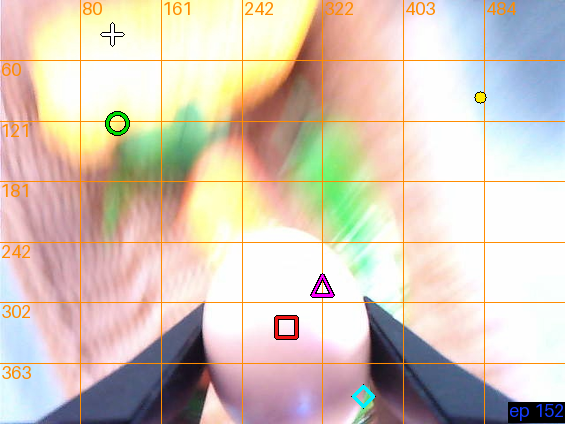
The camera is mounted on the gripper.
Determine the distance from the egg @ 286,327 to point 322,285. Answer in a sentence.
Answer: It comes to 1.3 cm.
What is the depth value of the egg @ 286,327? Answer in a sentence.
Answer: It's 8.6 cm away.
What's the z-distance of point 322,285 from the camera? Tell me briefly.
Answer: Estimated at 9.3 cm.
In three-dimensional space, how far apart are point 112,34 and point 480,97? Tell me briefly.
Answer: ~21.6 cm
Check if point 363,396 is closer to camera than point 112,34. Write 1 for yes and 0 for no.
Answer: 1
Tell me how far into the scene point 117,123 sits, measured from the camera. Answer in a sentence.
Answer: It's roughly 18.6 cm from the lens.
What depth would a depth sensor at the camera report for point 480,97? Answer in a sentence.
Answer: Its depth is about 25.7 cm.
